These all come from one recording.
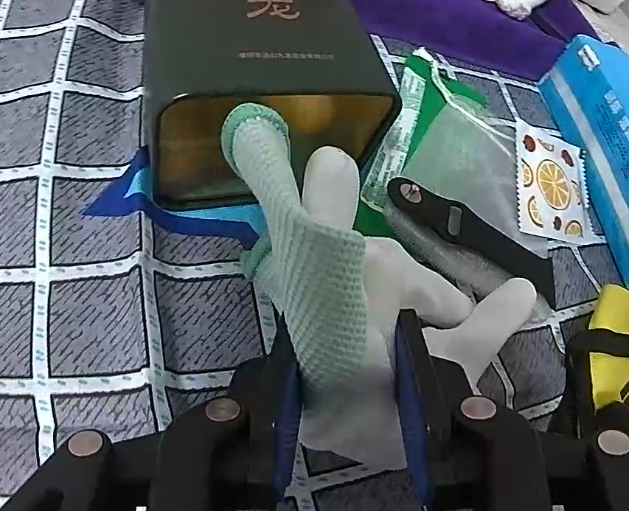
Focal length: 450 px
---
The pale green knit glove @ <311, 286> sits 9.3 centimetres from the camera.
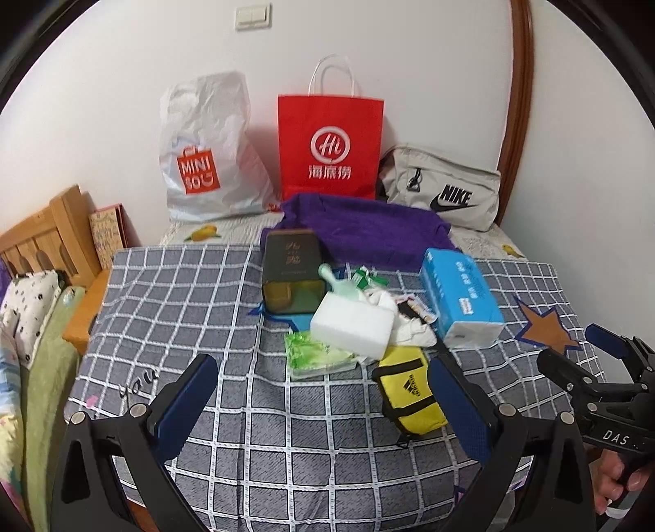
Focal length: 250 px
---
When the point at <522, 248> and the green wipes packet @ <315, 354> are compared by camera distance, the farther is the point at <522, 248>.
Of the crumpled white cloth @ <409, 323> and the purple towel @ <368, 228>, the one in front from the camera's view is the crumpled white cloth.
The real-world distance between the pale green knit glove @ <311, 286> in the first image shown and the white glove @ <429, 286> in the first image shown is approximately 4.9 centimetres.
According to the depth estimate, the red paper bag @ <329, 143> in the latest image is 48.6 centimetres from the camera.
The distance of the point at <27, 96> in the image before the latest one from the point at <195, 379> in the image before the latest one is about 13.4 centimetres.
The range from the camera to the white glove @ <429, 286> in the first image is 12.8 centimetres.
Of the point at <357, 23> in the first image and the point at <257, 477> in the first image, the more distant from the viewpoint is the point at <357, 23> in the first image.
